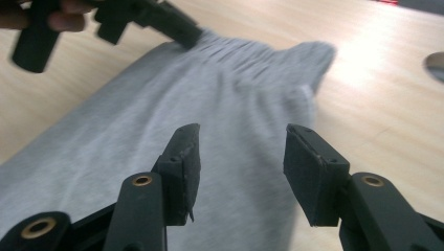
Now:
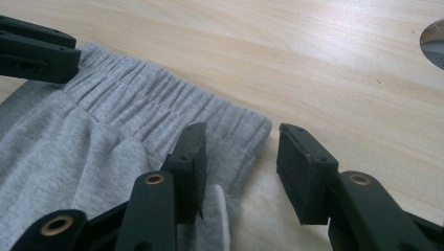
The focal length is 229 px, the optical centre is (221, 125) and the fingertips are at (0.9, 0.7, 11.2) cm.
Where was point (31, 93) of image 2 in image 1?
[165, 52]
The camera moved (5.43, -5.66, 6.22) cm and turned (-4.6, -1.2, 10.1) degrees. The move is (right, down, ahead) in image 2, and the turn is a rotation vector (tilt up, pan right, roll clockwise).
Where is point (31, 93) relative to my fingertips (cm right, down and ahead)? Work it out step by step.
Match in image 1: (165, 52)
Lens distortion: small
Without the rotation = (165, 52) rotated by (4.6, 1.2, -10.1) degrees = (155, 43)
Parallax in x = 155 − 31 = 124 px
Pixels from centre = 155 − 221 = -66 px
Depth = (focal length × move right − pixels from centre × move ahead) ÷ parallax = (229 × 5.43 − (-66) × 6.22) ÷ 124 = (1243.47 − (-410.52)) ÷ 124 = 1653.99 ÷ 124 = 13.3 cm
Right of the camera ≈ -11.2 cm
Down from the camera ≈ -1.9 cm
From the fingertips = (right, down, depth) − fingertips = (-11.2, -1.9, 13.3) − (0.9, 0.7, 11.2) = (-12.1, -2.6, 2.1) cm
Between the fingers? no
